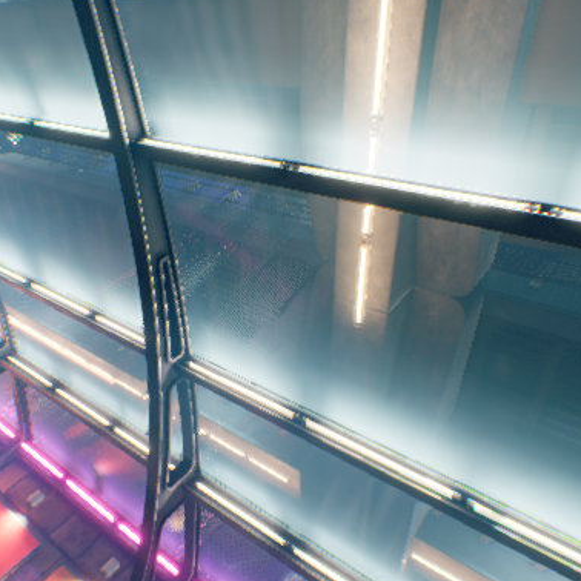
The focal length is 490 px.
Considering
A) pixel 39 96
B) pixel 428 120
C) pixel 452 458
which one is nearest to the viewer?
pixel 428 120

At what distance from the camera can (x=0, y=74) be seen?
74.1 ft

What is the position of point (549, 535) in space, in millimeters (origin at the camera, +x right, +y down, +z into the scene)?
(2856, 2750, 5529)

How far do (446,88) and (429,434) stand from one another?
8.85 metres

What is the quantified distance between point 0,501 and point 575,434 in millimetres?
16627

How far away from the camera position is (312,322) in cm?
1532

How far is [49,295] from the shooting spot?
10.1 m

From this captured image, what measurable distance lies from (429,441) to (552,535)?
903 cm

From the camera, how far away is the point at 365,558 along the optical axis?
18680mm

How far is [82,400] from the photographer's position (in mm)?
11446

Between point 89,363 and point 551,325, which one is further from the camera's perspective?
point 89,363

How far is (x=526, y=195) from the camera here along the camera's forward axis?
40.1 ft

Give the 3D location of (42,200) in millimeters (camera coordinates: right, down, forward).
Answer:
(-13345, -4732, 25733)

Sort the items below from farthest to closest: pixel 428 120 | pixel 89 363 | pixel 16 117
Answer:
pixel 89 363
pixel 428 120
pixel 16 117

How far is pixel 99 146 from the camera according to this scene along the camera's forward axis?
658 centimetres

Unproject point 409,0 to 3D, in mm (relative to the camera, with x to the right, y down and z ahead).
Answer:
(1967, -4872, 9177)

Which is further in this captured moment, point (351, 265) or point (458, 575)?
point (458, 575)

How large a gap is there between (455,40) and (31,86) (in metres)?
19.6

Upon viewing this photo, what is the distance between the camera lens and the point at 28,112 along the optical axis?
886 inches

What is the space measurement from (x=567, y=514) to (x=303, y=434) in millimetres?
10679

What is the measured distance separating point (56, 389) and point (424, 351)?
9.67 meters

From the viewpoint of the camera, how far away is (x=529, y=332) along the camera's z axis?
13.6 meters
